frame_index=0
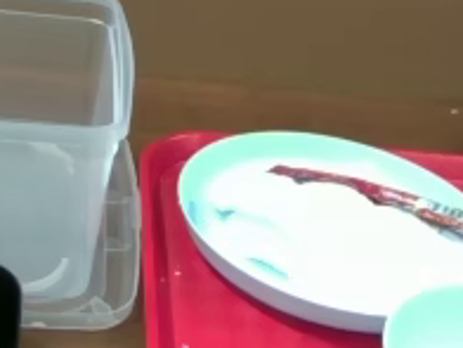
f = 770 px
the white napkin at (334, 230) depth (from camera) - 18.0 inches
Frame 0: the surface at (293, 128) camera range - 22.9 inches
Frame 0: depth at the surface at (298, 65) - 25.1 inches
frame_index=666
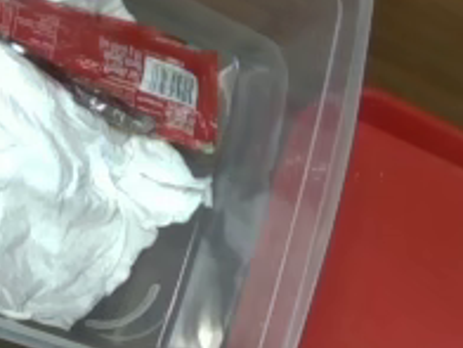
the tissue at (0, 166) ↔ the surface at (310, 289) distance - 5.3 inches
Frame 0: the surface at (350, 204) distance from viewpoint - 19.1 inches
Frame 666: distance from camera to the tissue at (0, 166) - 12.1 inches
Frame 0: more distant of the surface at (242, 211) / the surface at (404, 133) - The surface at (404, 133)
